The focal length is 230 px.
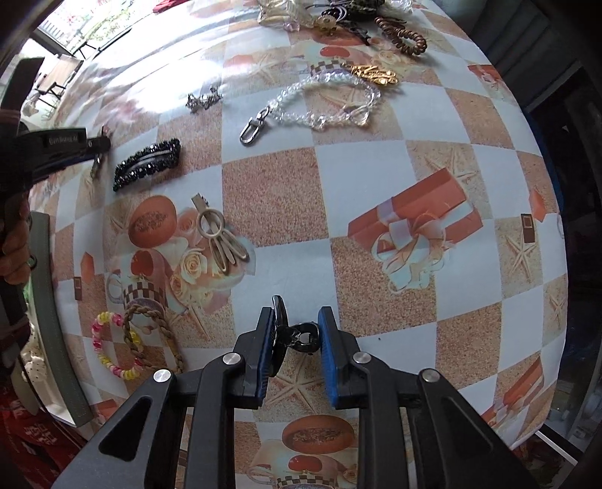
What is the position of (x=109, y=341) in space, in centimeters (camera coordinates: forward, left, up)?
(15.5, 17.5, -8.0)

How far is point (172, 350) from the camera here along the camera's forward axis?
0.468ft

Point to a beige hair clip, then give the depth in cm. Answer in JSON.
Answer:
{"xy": [220, 233], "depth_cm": 14.3}

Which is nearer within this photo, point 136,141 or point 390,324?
point 390,324

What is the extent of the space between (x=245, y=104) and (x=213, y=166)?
59mm

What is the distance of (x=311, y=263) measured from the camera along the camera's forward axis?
0.141 metres

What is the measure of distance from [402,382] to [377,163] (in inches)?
5.16

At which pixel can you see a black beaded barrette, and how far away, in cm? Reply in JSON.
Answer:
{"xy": [149, 163], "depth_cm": 15.0}

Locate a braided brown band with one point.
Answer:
(150, 334)

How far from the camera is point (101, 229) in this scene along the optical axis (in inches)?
6.38

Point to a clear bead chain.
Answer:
(320, 101)

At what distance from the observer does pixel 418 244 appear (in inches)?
5.28

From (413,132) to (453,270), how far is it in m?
0.104

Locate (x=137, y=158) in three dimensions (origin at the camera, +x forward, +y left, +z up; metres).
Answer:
(0.152, 0.136, 0.085)

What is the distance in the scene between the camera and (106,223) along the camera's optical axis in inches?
6.36

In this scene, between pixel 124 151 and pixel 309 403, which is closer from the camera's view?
pixel 309 403

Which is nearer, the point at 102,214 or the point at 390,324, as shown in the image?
the point at 390,324

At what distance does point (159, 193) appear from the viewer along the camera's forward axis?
0.510 feet

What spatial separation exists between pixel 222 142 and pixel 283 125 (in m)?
0.047

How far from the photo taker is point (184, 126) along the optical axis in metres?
0.157

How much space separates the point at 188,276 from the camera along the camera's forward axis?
5.85 inches

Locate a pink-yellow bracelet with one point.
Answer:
(109, 345)
